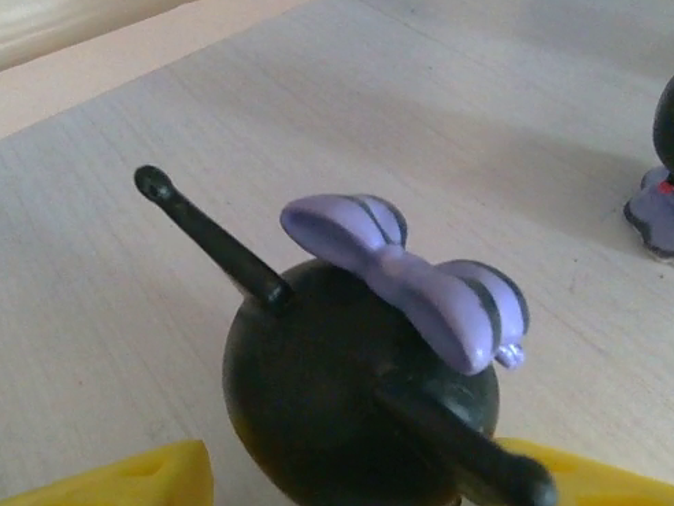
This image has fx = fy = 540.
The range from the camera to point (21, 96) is 0.305 m.
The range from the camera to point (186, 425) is 0.108 m.
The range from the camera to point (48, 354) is 0.122 m.
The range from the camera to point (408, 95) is 0.173 m.
